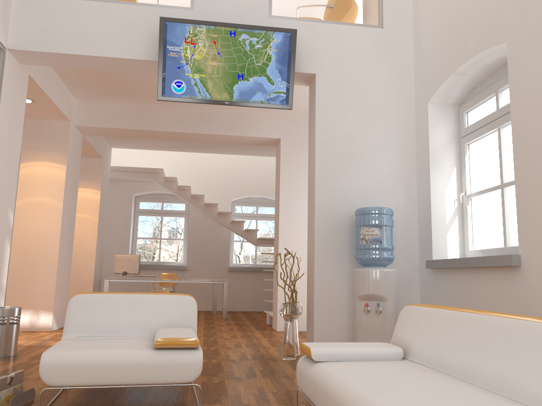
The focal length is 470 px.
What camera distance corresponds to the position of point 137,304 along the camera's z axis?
3.40m

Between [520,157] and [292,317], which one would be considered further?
[292,317]

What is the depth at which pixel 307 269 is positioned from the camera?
507cm

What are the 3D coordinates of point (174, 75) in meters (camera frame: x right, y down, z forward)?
(-0.97, -1.29, 4.74)

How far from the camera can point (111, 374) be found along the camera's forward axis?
2696 mm

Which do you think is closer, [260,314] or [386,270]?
[386,270]

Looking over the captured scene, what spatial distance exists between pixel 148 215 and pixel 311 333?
7.34 metres

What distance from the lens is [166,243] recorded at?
1291 centimetres

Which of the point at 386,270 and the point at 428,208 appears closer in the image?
the point at 386,270

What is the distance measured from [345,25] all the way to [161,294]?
141 inches

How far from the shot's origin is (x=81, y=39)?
4795 mm

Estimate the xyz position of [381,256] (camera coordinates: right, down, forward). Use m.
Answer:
(1.04, 0.50, 4.42)

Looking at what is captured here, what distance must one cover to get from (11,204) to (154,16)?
8.16 feet

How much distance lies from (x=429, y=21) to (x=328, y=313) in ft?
10.5

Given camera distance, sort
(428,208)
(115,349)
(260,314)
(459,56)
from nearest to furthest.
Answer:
(115,349), (459,56), (428,208), (260,314)

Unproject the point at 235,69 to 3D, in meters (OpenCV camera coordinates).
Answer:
(-0.37, -1.37, 4.81)

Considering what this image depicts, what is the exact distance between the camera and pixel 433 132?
190 inches

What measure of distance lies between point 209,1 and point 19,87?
7.34 ft

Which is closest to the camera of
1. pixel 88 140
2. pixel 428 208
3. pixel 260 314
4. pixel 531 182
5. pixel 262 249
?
pixel 531 182

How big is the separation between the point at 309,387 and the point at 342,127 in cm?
318

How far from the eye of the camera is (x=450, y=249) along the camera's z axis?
466 cm

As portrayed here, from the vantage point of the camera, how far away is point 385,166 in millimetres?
5034

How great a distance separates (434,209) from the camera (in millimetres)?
4707
